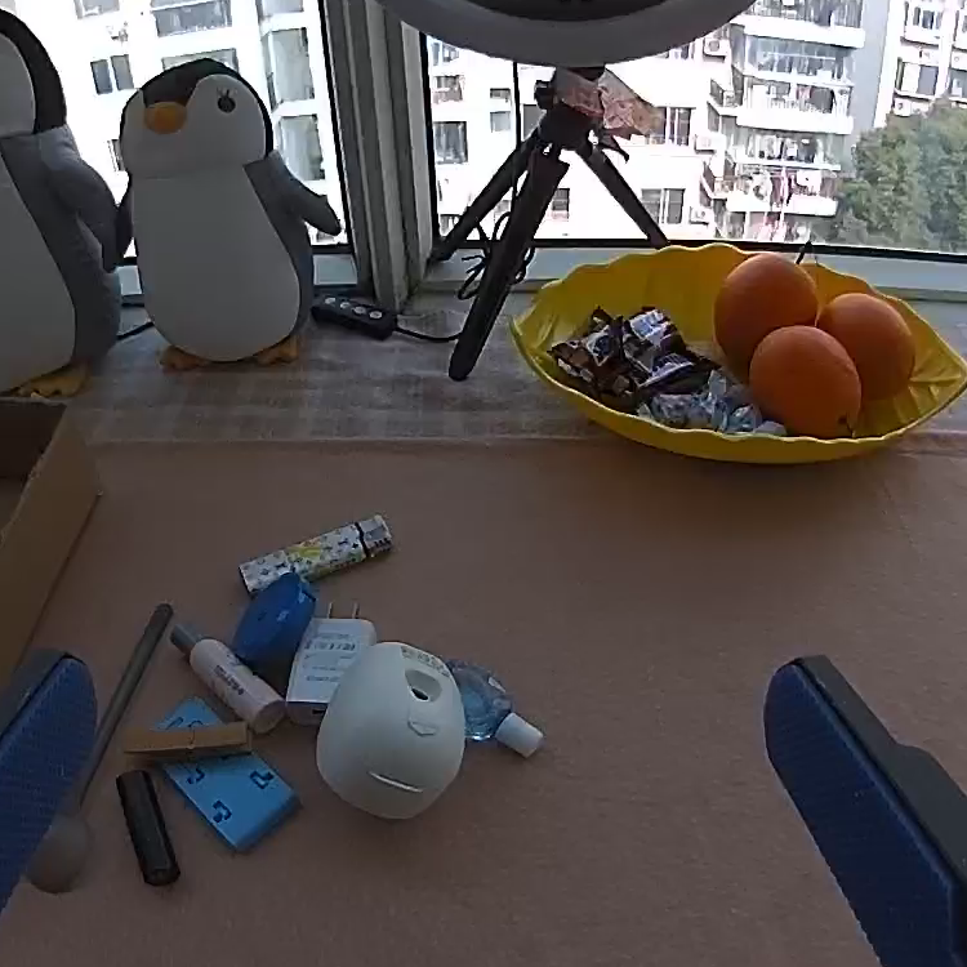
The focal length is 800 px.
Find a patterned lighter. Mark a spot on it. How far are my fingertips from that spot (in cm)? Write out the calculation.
Where the fingertips would meet: at (433, 647), depth: about 12.9 cm
Patterned lighter: at (315, 551), depth: about 41.0 cm
Forward = object depth - fingertip depth = 41.0 - 12.9 = 28.1 cm
Right of the fingertips: about -5.9 cm
Down from the fingertips: about 2.8 cm
Straight-line distance = sqrt(forward^2 + right^2 + down^2) = sqrt(28.1^2 + (-5.9)^2 + 2.8^2) = 28.8 cm
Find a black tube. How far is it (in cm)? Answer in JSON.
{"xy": [147, 828], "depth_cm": 28.9}
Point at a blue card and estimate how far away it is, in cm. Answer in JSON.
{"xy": [224, 789], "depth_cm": 31.0}
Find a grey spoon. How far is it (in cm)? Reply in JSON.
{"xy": [134, 686], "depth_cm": 35.8}
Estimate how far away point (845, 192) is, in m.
0.595
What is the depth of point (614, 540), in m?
0.413
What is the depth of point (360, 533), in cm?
41.7
